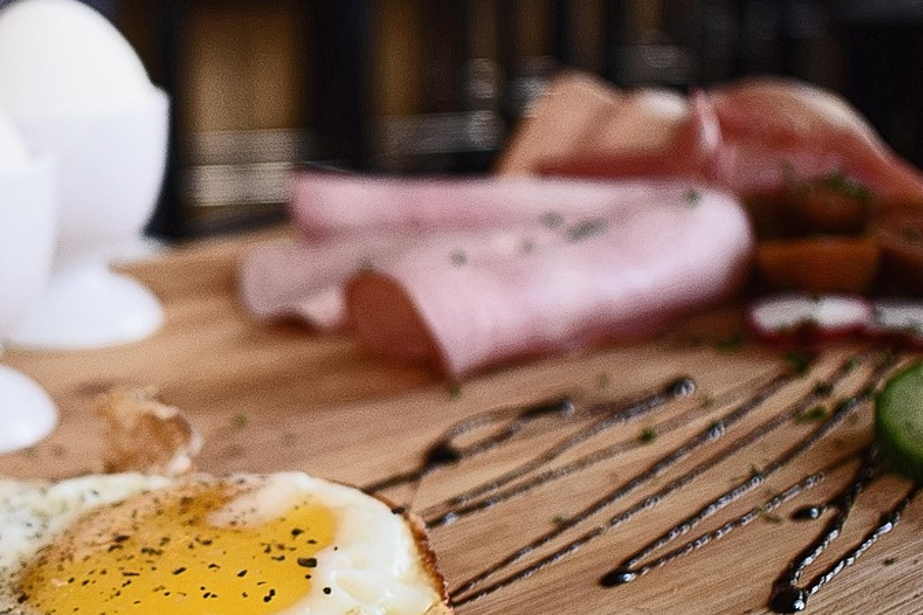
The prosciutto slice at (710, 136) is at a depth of 48.0 centimetres.
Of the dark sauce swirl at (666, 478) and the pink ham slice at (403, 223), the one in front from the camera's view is the dark sauce swirl.
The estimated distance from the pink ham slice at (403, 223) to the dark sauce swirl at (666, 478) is 13.6 centimetres.
